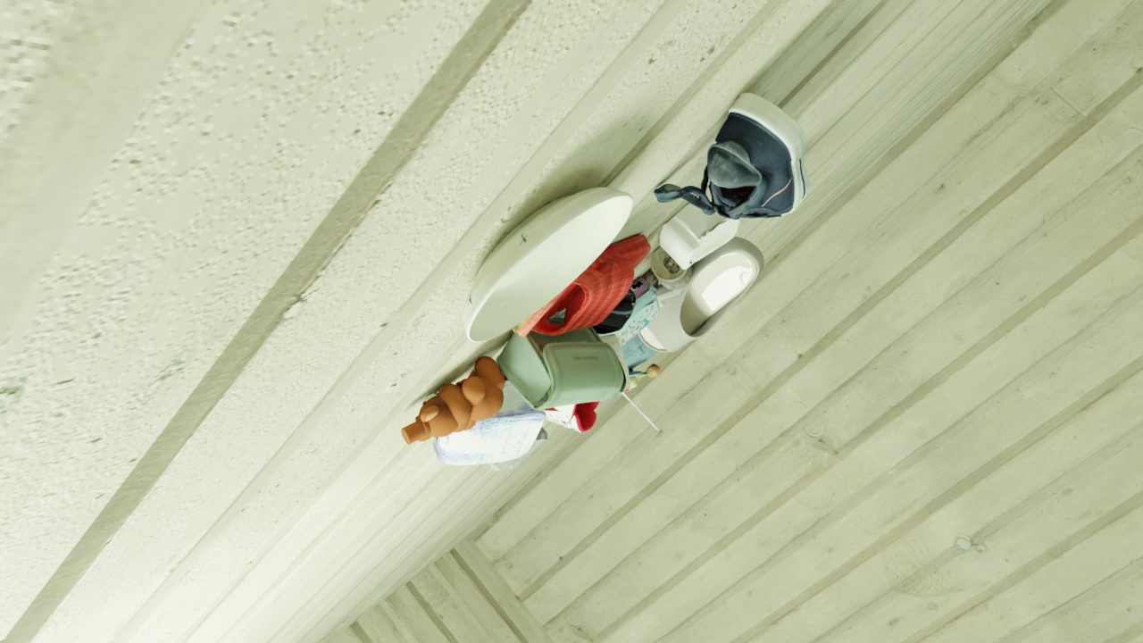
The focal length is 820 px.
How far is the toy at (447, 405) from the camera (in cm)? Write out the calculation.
Opposite edges: (407, 444), (501, 371)
True size ≈ 13.2 cm
Size in the image = √((501 − 407)² + (444 − 371)²) = 119 px
Distance from the camera = focal length × true size / size in the image = 820 × 13.2 / 119 = 91.0 cm
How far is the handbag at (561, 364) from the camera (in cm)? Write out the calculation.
Opposite edges: (503, 374), (621, 362)
True size ≈ 13.7 cm
Size in the image = √((621 − 503)² + (374 − 362)²) = 119 px
Distance from the camera = focal length × true size / size in the image = 820 × 13.7 / 119 = 94.4 cm
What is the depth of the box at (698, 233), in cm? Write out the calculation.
Opposite edges: (681, 269), (738, 220)
True size ≈ 10.1 cm
Size in the image = √((738 − 681)² + (269 − 220)²) = 75 px
Distance from the camera = focal length × true size / size in the image = 820 × 10.1 / 75 = 110.4 cm
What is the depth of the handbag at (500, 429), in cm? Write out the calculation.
Opposite edges: (443, 463), (524, 400)
True size ≈ 13.3 cm
Size in the image = √((524 − 443)² + (463 − 400)²) = 103 px
Distance from the camera = focal length × true size / size in the image = 820 × 13.3 / 103 = 105.9 cm
